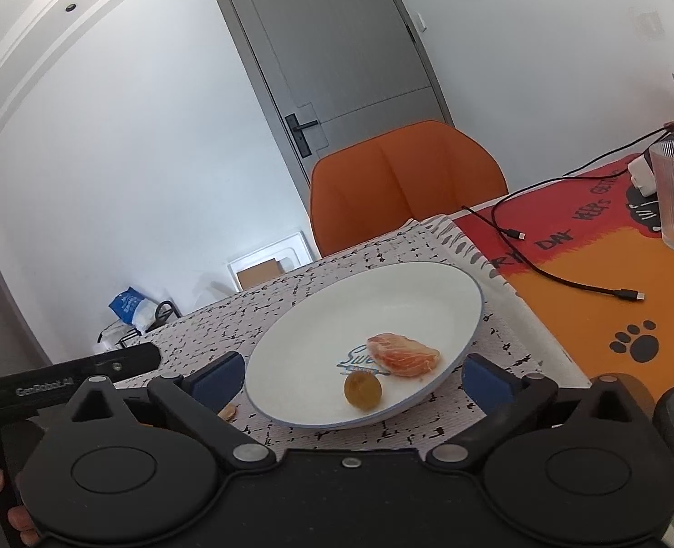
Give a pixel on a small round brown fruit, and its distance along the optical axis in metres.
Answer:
(362, 390), 0.224 metres

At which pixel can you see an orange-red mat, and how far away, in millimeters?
(585, 314), 220 millimeters

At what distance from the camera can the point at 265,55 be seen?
4.763ft

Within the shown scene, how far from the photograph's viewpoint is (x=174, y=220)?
1780 mm

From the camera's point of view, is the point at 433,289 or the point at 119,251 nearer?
the point at 433,289

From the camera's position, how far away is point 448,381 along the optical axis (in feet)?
0.744

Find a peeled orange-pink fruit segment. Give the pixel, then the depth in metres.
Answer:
(403, 354), 0.238 metres

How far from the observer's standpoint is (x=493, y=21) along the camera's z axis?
771 mm

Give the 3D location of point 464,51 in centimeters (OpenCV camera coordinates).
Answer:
(49.5, -88.3, 106.8)

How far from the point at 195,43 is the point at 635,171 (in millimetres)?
1952

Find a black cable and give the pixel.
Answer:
[565,283]

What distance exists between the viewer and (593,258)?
0.895 ft

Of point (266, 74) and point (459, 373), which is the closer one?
point (459, 373)

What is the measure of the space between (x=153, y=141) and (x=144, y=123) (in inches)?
5.16

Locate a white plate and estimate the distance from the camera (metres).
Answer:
(433,287), 0.303 metres

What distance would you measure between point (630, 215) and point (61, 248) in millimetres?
2760

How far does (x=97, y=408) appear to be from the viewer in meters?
0.069

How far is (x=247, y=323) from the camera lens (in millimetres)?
461

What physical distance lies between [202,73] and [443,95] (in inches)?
50.32

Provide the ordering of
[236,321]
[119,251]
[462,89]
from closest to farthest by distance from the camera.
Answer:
[236,321] < [462,89] < [119,251]

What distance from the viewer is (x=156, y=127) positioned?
1.581 m

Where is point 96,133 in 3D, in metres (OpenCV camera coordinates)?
(-1.480, -0.850, 1.556)
